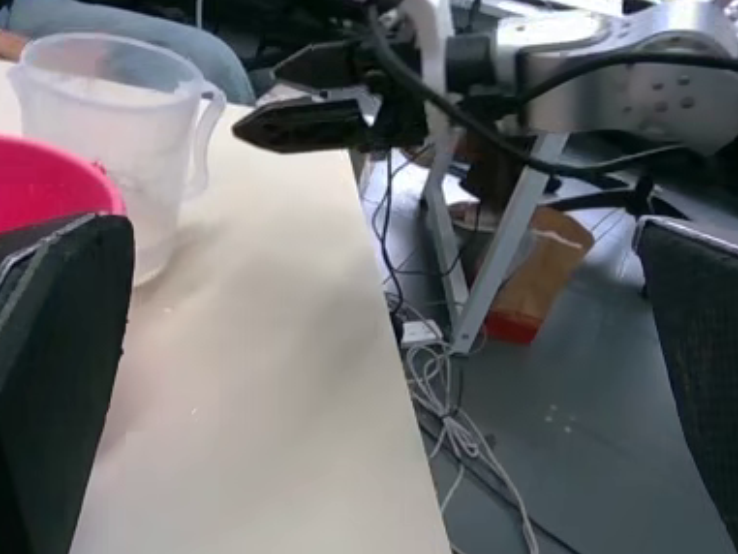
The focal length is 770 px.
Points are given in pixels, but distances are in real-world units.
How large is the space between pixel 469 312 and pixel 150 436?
111.2cm

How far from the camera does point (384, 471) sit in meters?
0.372

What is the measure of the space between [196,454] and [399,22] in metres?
0.236

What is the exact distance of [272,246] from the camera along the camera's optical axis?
1.637ft

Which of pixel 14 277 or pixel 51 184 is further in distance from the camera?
pixel 51 184

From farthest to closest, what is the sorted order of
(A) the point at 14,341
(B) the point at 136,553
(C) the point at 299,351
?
(C) the point at 299,351, (B) the point at 136,553, (A) the point at 14,341

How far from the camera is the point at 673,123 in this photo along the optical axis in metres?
0.394

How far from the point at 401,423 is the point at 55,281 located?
344 millimetres

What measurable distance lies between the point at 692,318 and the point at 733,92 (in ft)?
1.113

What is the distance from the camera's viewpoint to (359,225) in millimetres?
553

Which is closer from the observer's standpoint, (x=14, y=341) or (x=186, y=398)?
(x=14, y=341)

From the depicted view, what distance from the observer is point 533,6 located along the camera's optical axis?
1.145 m

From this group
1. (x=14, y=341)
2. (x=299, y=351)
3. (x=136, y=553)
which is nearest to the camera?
(x=14, y=341)

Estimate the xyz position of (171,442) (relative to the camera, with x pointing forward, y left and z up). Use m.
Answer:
(0.348, 0.091, -0.076)

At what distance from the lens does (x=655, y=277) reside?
9.9 cm

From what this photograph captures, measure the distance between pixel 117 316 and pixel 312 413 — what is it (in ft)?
0.996

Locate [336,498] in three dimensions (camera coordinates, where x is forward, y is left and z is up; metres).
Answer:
(0.348, 0.015, -0.101)

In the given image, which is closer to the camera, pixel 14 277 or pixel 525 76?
pixel 14 277

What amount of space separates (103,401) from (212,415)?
291 millimetres

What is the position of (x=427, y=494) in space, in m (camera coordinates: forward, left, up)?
(0.370, -0.028, -0.105)

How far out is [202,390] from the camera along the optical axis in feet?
1.257

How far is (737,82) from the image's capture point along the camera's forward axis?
37.8 cm

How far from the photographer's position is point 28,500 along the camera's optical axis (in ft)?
0.212
